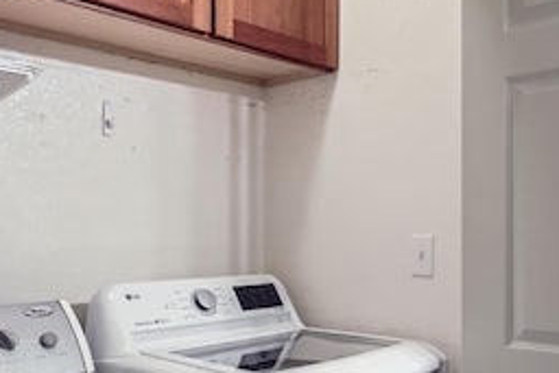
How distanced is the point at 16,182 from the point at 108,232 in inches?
10.7

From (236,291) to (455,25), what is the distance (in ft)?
3.02

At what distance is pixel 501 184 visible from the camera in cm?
145

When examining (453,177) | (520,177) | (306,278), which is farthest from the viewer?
(306,278)

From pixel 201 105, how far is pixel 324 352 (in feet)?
2.63

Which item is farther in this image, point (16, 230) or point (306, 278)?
point (306, 278)

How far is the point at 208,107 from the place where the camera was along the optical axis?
205cm

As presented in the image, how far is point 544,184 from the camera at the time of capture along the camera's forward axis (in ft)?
4.56

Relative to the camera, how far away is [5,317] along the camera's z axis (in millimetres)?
1432

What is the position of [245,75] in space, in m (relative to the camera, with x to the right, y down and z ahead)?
(-0.10, -0.34, 2.12)

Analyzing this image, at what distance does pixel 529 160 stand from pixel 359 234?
1.98ft

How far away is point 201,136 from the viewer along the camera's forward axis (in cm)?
203

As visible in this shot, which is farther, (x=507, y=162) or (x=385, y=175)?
(x=385, y=175)

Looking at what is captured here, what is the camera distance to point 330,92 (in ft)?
6.60

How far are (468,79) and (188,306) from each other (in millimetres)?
892

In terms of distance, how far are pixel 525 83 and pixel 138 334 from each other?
3.42 feet

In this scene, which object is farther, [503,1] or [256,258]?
[256,258]

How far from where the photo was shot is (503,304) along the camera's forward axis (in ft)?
4.71

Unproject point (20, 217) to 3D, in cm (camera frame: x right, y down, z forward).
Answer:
(-61, 8, 164)

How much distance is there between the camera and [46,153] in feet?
5.58

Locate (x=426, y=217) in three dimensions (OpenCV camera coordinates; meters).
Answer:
(0.39, 0.08, 1.75)

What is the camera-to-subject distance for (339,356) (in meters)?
1.69

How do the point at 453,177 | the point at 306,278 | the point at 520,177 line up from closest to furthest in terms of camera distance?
the point at 520,177
the point at 453,177
the point at 306,278
